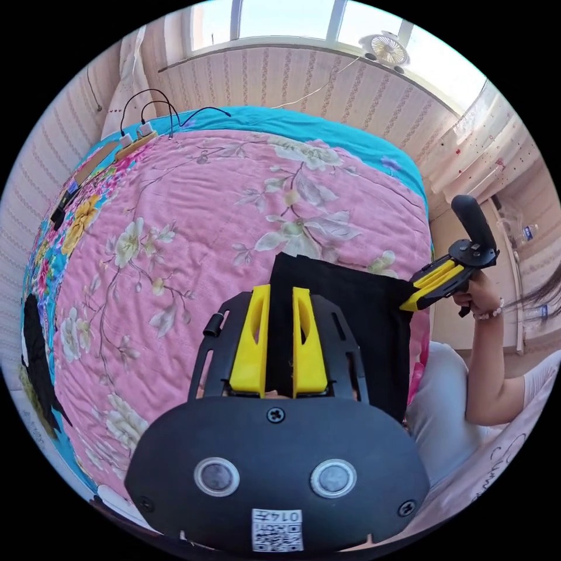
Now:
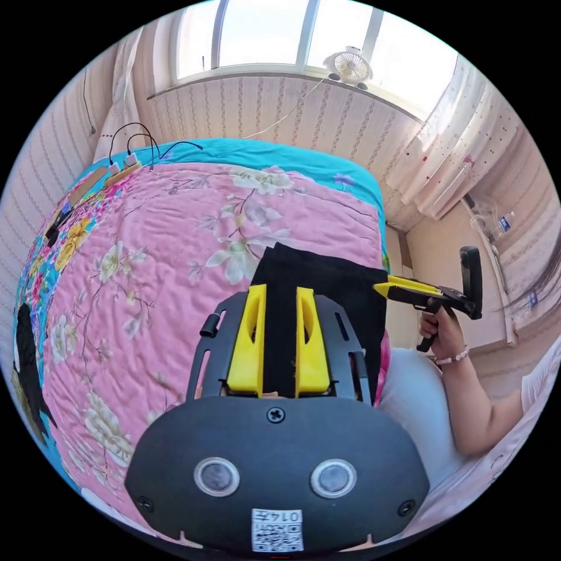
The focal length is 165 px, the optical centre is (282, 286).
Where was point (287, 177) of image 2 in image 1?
[335, 153]
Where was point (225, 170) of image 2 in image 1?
[262, 139]
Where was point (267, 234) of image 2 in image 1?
[325, 216]
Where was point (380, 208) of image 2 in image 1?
[424, 199]
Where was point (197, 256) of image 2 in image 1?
[243, 237]
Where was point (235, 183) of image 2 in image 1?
[278, 154]
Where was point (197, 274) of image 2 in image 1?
[246, 259]
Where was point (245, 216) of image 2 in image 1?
[297, 193]
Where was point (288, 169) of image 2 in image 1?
[333, 145]
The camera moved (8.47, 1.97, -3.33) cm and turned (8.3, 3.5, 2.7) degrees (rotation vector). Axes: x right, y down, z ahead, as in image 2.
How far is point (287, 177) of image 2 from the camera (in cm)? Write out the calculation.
Same point in image 1: (335, 153)
Lens distortion: too large to triangulate
Depth by eye ≈ 42.3 cm
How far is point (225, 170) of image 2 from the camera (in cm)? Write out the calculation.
Same point in image 1: (262, 139)
Lens distortion: too large to triangulate
Depth by eye ≈ 41.6 cm
